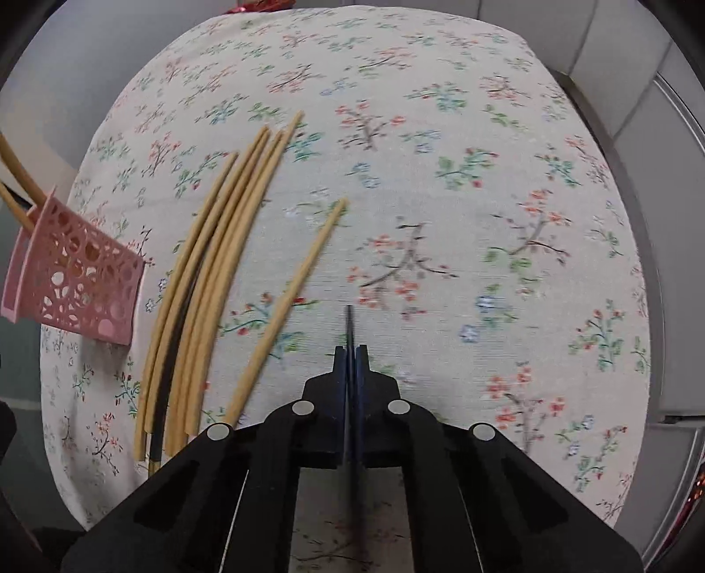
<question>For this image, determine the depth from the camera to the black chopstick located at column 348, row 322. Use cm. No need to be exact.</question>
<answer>13</answer>
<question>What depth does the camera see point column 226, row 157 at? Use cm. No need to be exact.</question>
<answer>18</answer>
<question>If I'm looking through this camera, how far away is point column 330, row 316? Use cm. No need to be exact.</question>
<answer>14</answer>
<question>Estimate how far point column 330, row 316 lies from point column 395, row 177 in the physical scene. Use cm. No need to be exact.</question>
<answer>9</answer>
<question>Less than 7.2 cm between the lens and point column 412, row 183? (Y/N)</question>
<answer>N</answer>
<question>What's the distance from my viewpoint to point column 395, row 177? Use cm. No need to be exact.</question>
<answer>16</answer>
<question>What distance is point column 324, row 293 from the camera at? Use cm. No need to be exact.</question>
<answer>14</answer>
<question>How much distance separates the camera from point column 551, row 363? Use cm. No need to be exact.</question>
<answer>11</answer>
